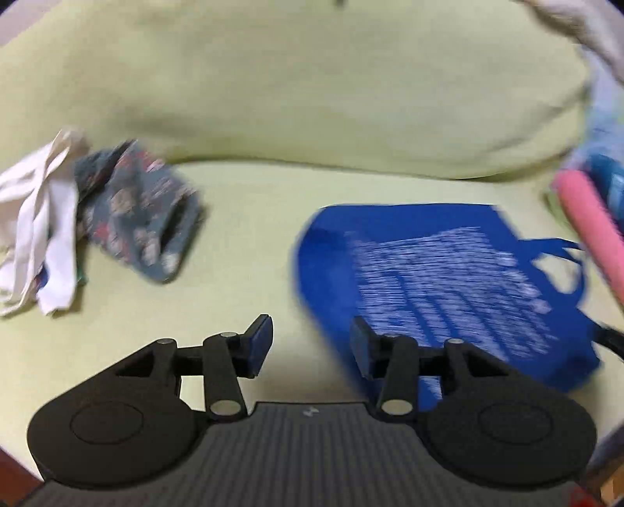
Q: Give me the range from the camera to the sofa backrest at (296, 86).
A: around 17.8 inches
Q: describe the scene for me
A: A pale yellow-green sofa with cloth items spread over it: a white strappy one and a dark floral one on the left, and a blue bag with white printing on the right. More fabric, including something pink, is piled at the right edge. The black gripper is open at the bottom of the frame and isn't holding anything.
Q: Of the pale green sofa seat at (249, 218) and the blue shopping bag at (440, 281), which one is farther from the camera?
A: the pale green sofa seat
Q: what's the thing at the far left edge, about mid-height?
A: a crumpled white cloth item with straps, likely a tote bag
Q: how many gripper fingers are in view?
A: two
